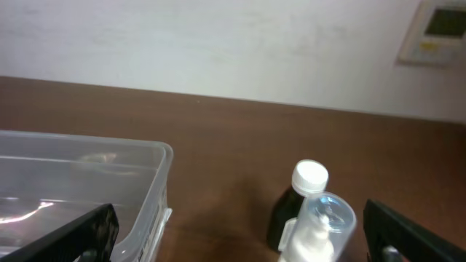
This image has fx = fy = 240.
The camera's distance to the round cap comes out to 8.2 in.
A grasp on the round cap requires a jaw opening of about 1.2 in.
